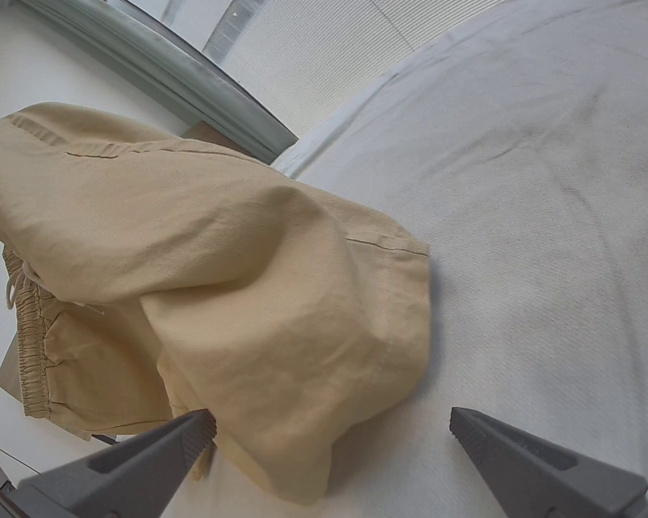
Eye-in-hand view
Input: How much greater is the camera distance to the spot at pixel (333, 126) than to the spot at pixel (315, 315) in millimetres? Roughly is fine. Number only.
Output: 666
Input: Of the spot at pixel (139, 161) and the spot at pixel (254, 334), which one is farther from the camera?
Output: spot at pixel (139, 161)
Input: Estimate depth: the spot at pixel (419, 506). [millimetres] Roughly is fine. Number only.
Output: 72
